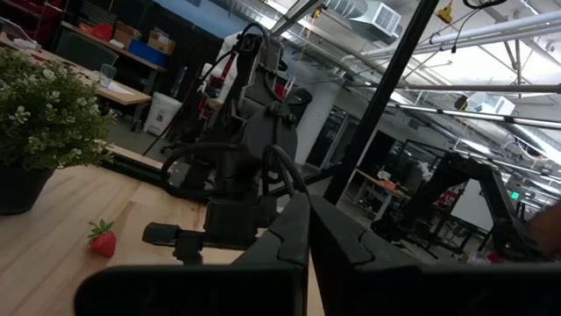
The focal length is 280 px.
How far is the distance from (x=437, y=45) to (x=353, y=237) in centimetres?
433.2

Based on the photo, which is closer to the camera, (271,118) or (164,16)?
(271,118)

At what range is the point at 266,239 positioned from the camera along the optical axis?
2.70 inches

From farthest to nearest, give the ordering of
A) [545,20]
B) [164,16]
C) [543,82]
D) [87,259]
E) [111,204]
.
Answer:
1. [164,16]
2. [543,82]
3. [545,20]
4. [111,204]
5. [87,259]

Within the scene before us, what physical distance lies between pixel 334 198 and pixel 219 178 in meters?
0.51

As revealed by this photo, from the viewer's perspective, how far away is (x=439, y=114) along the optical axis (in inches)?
205.88

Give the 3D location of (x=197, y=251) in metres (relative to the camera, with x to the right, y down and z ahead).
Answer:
(-0.093, 0.100, 0.312)

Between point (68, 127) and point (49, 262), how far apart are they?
0.559ft

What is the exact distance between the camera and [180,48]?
422.9 centimetres

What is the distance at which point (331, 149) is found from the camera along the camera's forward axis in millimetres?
5399

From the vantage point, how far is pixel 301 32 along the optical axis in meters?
5.04

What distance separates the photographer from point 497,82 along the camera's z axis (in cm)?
403.1

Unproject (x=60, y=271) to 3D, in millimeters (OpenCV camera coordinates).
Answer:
(-272, 137, 345)

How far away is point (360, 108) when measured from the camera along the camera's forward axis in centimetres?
547.4

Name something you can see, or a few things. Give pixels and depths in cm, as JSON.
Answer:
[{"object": "strawberry", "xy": [102, 239], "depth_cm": 39.8}]

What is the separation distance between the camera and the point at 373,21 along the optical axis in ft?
11.73

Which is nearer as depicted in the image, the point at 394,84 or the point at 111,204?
the point at 111,204

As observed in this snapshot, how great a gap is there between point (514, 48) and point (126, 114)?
5043mm
